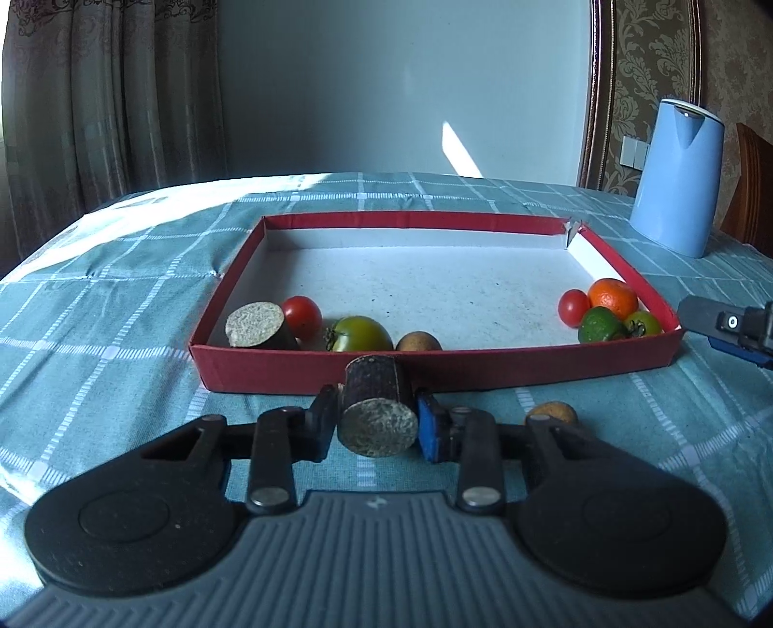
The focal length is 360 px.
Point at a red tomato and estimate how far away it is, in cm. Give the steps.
Location: (302, 317)
Endpoints: (295, 296), (312, 339)
Apparent size = √((312 - 295)² + (339 - 296)²) = 46 px
Actual size ≈ 2.8 cm
Depth = focal length · actual size / apparent size = 360 · 2.8 / 46 = 21.9 cm
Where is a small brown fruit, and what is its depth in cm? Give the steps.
Location: (417, 342)
Endpoints: (398, 341), (438, 341)
Apparent size = 438 - 398 = 40 px
Actual size ≈ 2.1 cm
Depth = focal length · actual size / apparent size = 360 · 2.1 / 40 = 18.9 cm
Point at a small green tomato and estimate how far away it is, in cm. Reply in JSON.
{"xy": [642, 323], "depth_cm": 18.5}
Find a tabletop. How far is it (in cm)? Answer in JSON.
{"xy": [97, 338], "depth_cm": 20.8}
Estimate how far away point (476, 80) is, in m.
0.876
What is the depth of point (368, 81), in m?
0.947
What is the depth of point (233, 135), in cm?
110.7
